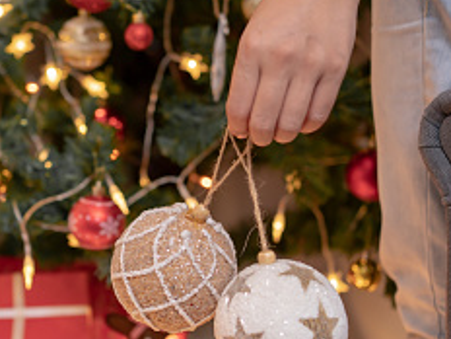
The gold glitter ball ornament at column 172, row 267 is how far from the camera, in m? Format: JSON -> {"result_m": 0.992}
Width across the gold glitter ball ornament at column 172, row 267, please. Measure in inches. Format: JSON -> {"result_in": 3.8}
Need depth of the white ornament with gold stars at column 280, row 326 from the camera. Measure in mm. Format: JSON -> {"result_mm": 945}
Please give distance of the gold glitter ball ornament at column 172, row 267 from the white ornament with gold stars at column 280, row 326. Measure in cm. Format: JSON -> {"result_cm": 10.5}
